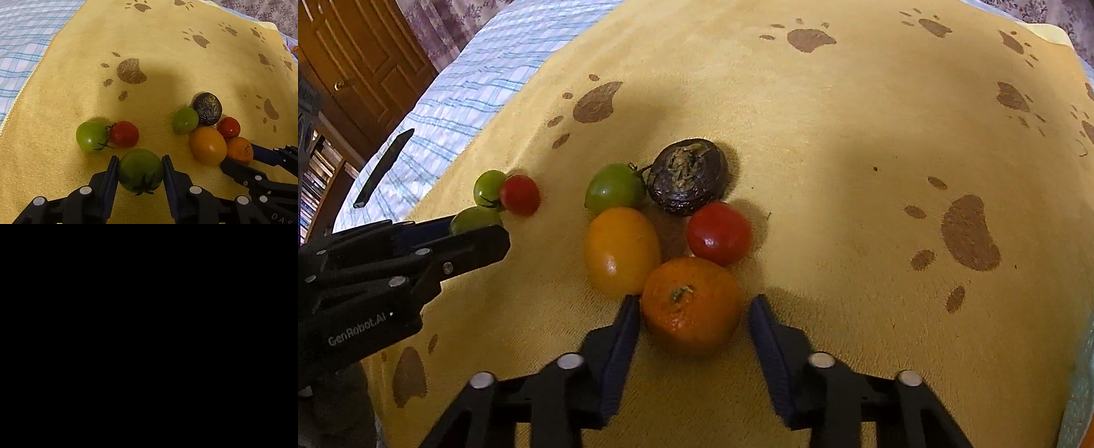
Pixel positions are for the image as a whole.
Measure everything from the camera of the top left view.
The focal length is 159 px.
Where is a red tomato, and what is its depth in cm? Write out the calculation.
Pixel: (124, 133)
Opposite edges: (111, 129), (138, 140)
Size in pixels = sqrt((138 - 111)^2 + (140 - 129)^2) = 29 px
Physical size ≈ 2.7 cm
Depth = focal length * physical size / size in pixels = 159 * 2.7 / 29 = 14.8 cm
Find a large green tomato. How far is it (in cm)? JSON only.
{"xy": [141, 172], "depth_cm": 10.2}
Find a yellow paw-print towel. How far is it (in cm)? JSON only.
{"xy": [168, 57], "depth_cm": 22.2}
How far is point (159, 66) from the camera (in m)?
0.209
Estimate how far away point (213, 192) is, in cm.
14.2
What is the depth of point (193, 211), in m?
0.065
